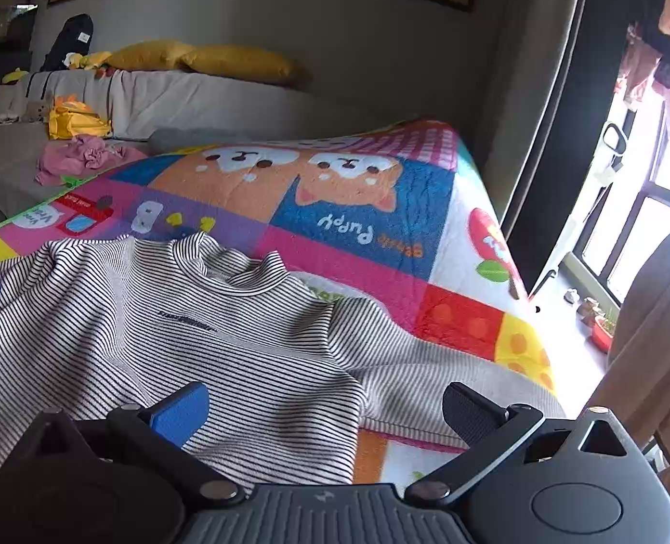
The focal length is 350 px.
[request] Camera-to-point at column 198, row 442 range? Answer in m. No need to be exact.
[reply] approx. 0.19 m
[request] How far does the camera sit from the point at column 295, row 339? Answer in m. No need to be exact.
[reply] approx. 0.30 m
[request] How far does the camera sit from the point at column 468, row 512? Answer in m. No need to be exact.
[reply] approx. 0.05 m
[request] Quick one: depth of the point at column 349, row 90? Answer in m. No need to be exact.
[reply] approx. 1.17 m
